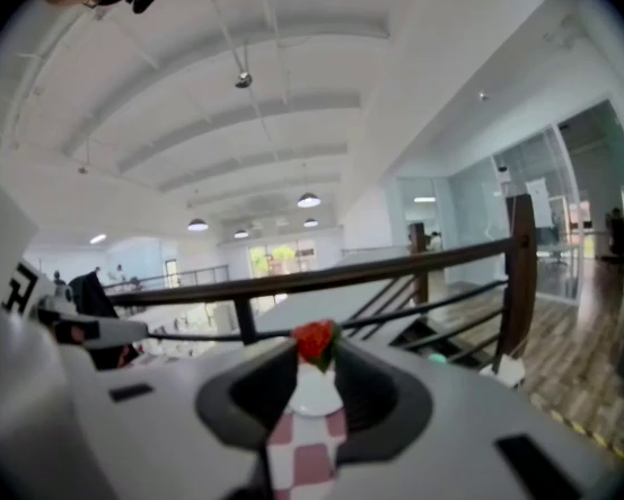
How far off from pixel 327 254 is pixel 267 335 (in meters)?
6.389

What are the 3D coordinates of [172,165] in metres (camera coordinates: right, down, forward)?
(-3.579, -2.207, 3.418)

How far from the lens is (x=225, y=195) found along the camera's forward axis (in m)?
5.194

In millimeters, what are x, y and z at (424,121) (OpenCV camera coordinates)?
(1110, -1297, 1276)

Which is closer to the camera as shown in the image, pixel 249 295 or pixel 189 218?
pixel 249 295

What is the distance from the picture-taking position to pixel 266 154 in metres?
4.108

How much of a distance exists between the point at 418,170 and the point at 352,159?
5.235 ft

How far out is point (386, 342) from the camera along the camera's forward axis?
2.065 meters

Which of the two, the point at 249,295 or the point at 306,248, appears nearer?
the point at 249,295

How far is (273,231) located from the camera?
6516 mm

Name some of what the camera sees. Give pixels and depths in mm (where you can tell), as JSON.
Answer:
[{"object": "strawberry", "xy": [314, 340]}, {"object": "plate", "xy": [316, 393], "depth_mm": 349}]

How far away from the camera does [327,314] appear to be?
2.171 meters

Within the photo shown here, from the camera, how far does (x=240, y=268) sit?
6.406 metres

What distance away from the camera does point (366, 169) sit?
318.3 cm

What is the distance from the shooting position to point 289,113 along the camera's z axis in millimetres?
2667

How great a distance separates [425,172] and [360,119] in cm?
177.3

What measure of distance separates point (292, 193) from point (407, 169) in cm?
389.7

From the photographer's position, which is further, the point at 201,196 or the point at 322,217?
the point at 322,217
